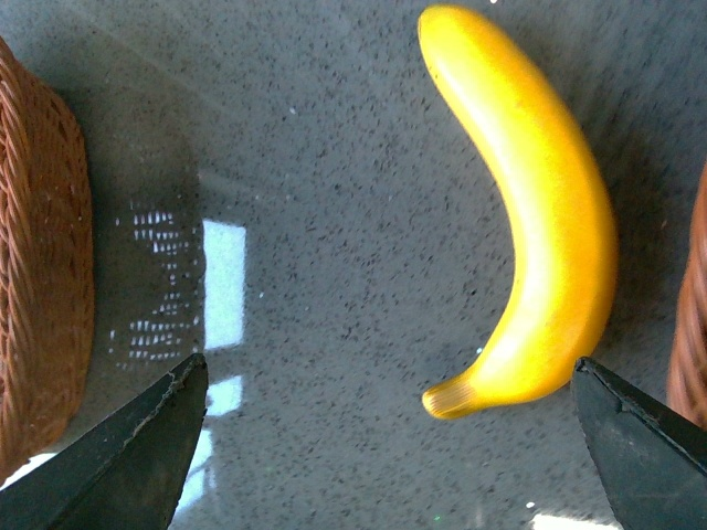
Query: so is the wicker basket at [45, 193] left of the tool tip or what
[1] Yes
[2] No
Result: [1] Yes
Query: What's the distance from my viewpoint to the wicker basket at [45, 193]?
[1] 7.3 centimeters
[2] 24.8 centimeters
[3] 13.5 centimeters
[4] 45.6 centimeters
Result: [2] 24.8 centimeters
